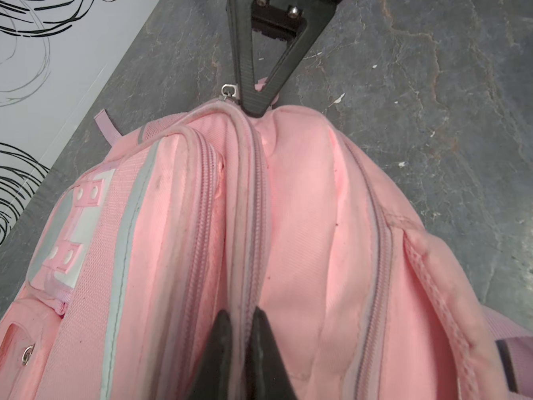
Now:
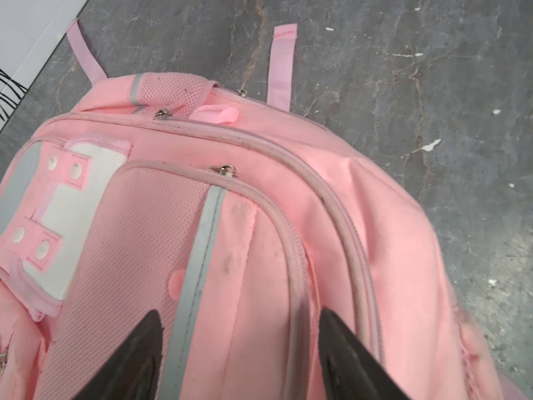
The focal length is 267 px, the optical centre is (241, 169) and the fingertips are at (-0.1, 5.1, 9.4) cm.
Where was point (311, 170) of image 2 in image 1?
[228, 105]
